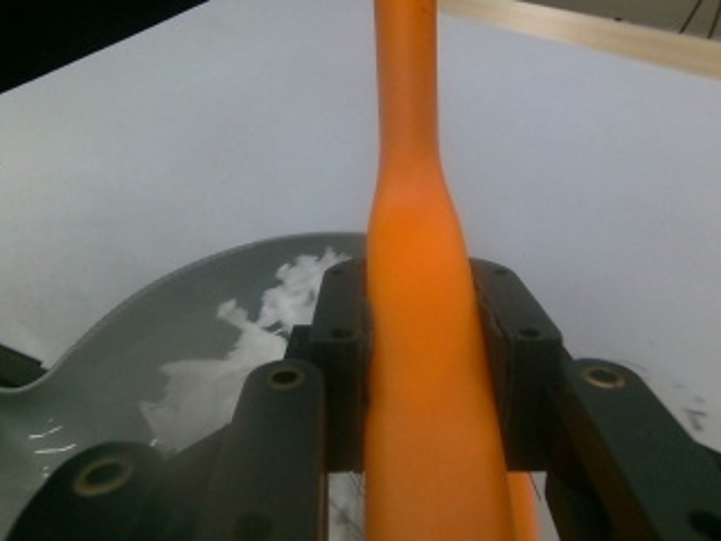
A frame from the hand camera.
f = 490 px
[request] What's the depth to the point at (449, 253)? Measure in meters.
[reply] It's 0.102 m away.
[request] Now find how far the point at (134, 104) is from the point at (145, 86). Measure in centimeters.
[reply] 2.5 cm
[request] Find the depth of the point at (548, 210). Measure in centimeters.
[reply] Somewhere near 23.0 cm.
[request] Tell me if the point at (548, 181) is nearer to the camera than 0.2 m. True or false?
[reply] false
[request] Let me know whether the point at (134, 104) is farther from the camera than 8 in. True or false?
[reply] true
